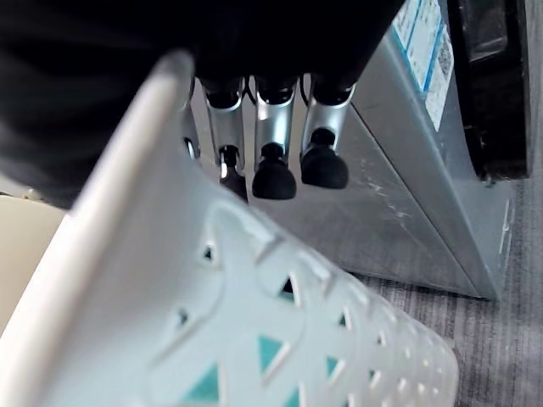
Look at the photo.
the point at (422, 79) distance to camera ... 5.2 inches.
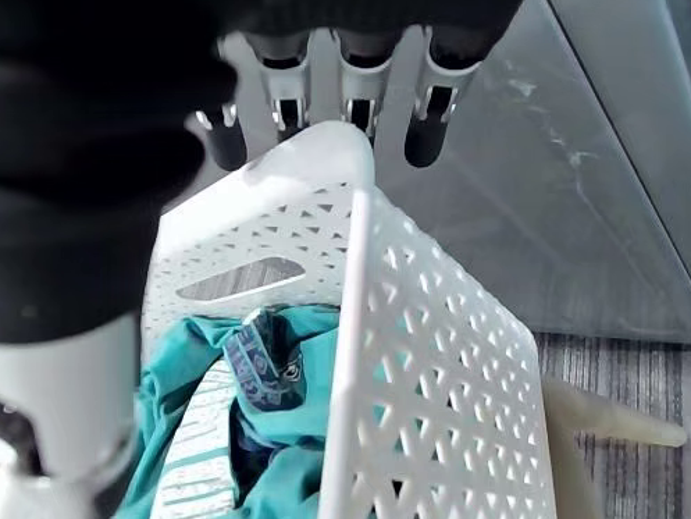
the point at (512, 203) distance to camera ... 9.1 inches.
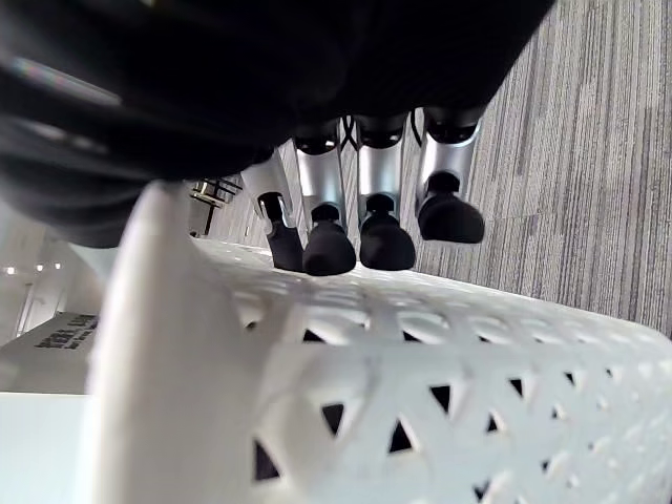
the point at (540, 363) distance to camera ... 3.1 inches.
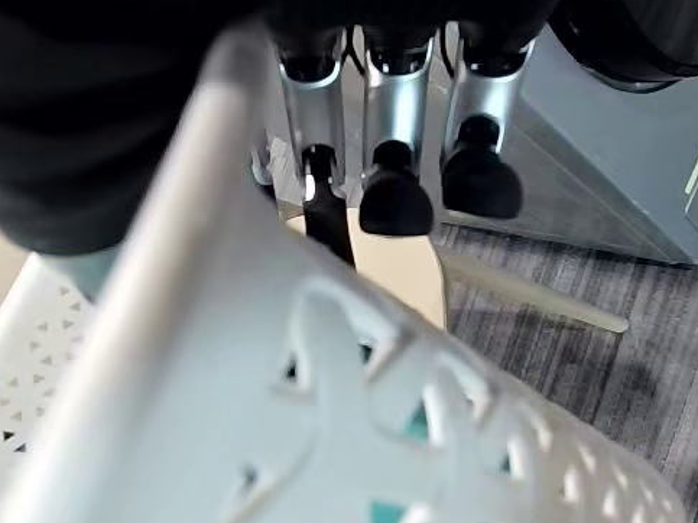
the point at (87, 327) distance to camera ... 9.4 inches.
